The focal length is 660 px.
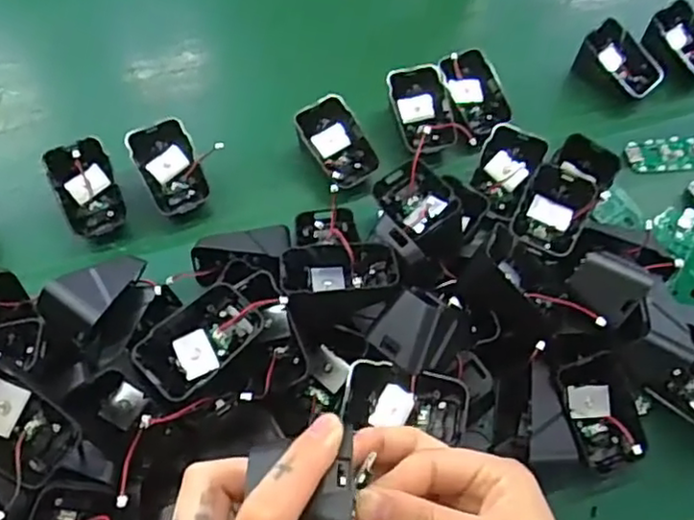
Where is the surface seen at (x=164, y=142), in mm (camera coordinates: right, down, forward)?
(-137, -88, 490)

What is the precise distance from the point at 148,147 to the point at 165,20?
0.297 meters

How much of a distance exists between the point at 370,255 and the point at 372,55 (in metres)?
0.423

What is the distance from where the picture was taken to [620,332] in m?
0.418

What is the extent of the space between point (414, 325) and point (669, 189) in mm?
275

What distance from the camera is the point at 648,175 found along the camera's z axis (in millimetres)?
535

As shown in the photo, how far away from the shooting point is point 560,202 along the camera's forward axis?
461 mm

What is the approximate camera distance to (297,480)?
0.732 ft

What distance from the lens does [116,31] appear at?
69.3 cm

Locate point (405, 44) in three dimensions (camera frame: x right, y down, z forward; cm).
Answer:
(6.6, -24.4, 74.8)

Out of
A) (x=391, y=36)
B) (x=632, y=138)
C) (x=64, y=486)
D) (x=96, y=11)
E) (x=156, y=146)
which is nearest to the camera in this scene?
(x=64, y=486)

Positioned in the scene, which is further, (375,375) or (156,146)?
(156,146)

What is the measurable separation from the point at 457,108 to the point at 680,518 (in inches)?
12.82

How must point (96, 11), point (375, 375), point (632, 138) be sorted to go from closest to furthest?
point (375, 375), point (632, 138), point (96, 11)

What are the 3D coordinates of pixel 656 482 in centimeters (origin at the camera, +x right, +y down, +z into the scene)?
(19.2, 13.8, 41.7)

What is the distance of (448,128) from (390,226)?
149 mm

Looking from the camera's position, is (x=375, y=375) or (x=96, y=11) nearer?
(x=375, y=375)

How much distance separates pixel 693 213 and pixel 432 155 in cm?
20.2

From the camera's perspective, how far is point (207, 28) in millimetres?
730

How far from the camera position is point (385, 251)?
15.94 inches

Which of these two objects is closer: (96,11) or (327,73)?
(96,11)

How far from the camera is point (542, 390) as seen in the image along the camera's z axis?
0.403 meters

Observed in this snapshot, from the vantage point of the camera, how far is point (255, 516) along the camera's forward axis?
0.701 ft
